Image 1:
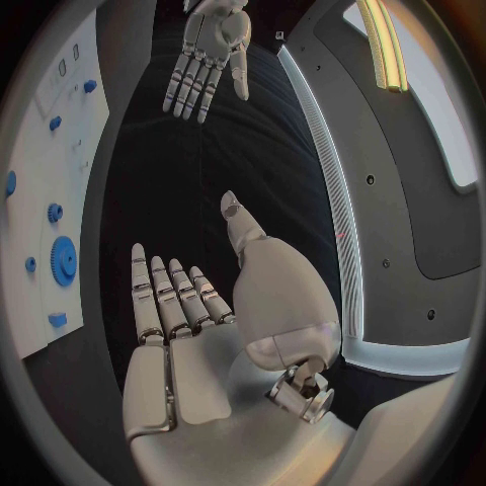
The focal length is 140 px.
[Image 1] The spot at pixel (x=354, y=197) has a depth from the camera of 39.6 inches.
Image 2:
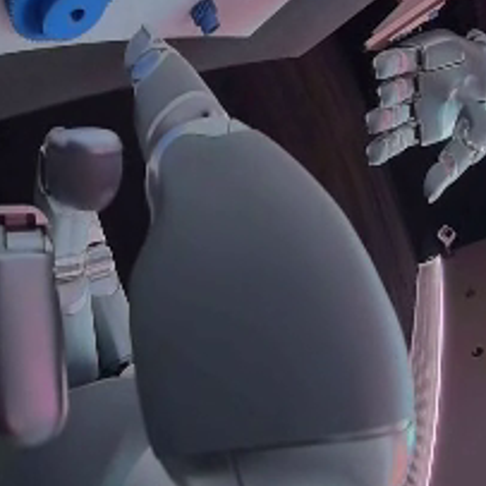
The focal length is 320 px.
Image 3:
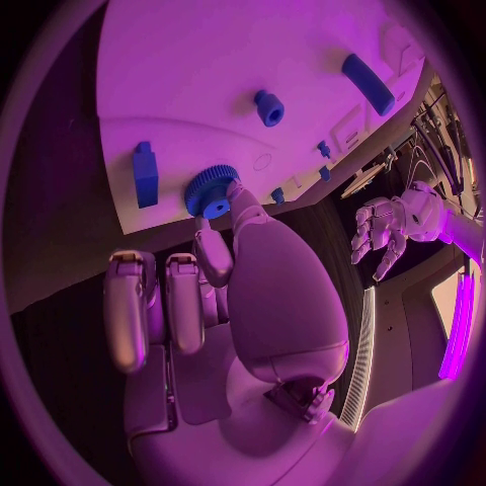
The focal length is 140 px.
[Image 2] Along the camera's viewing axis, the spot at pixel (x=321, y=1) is 17.0 inches out.
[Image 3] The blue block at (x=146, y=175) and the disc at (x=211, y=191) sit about 2.7 inches from each other.
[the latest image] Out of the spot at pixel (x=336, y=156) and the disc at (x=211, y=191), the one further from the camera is the spot at pixel (x=336, y=156).
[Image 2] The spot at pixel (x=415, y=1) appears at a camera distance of 52.9 inches.
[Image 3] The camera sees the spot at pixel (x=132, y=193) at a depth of 3.3 inches.
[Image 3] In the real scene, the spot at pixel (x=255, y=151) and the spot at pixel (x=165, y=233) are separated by 5.8 inches, point to point.
